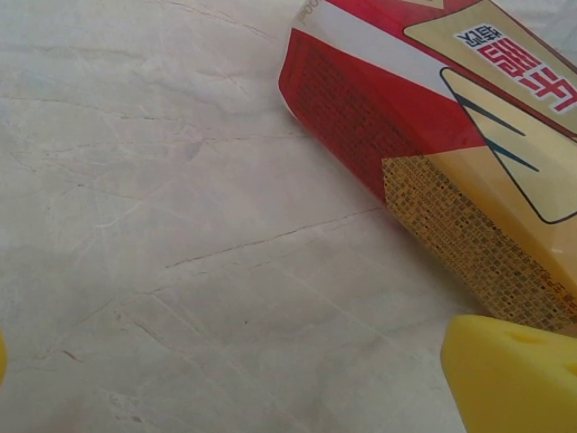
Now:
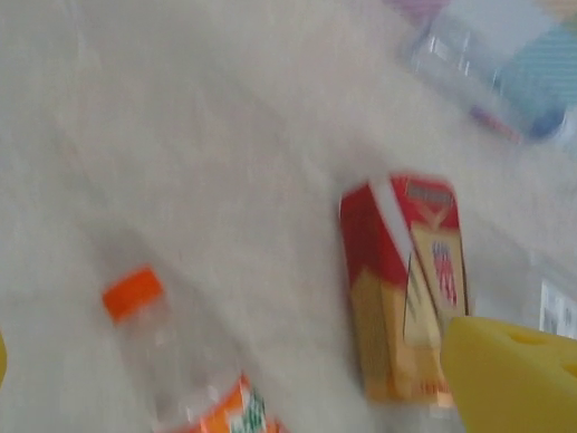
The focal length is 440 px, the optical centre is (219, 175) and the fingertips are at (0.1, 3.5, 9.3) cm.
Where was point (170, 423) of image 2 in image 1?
out of view
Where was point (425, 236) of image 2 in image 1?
[439, 29]
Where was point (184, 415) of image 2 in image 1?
out of view
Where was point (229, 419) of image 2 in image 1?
out of view
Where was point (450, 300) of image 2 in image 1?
[568, 98]
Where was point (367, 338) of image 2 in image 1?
[469, 265]
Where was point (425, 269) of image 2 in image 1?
[484, 77]
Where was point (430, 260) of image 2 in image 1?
[479, 59]
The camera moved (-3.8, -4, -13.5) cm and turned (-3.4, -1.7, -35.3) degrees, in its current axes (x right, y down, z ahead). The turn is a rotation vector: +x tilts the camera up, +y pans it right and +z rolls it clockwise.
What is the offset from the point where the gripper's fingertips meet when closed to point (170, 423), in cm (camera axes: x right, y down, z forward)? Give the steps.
In image 1: out of view, so can't triangulate
Estimated depth: about 20.2 cm
Right of the camera = (x - centre x) * depth / focal length = (170 - 219) * 20.2 / 440 = -2.2 cm
Down from the camera = (y - centre y) * depth / focal length = (423 - 175) * 20.2 / 440 = 11.4 cm
From the fingertips = (right, down, depth) - fingertips = (-2.2, 11.4, 20.2) - (0.1, 3.5, 9.3) = (-2.3, 7.9, 10.9) cm
Would closing now pinch that exact spot? no
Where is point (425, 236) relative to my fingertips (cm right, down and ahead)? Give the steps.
In image 1: (439, 29)
Lens distortion: small
With the camera's turn undone = (439, 29) rotated by (3.4, 1.7, 35.3) degrees = (511, 162)
Shift in x = 511 - 425 = 86 px
Pixels from centre = 511 - 219 = 292 px
Depth = (focal length * move right - pixels from centre * move ahead) / shift = (440 * (-3.8) - 292 * (-13.5)) / 86 = (-1672 - (-3942)) / 86 = 2270 / 86 = 26.4 cm
Right of the camera = (x - centre x) * depth / focal length = (425 - 219) * 26.4 / 440 = 12.4 cm
Down from the camera = (y - centre y) * depth / focal length = (236 - 175) * 26.4 / 440 = 3.7 cm
From the fingertips = (right, down, depth) - fingertips = (12.4, 3.7, 26.4) - (0.1, 3.5, 9.3) = (12.3, 0.2, 17.1) cm
Would closing now pinch that exact spot? no
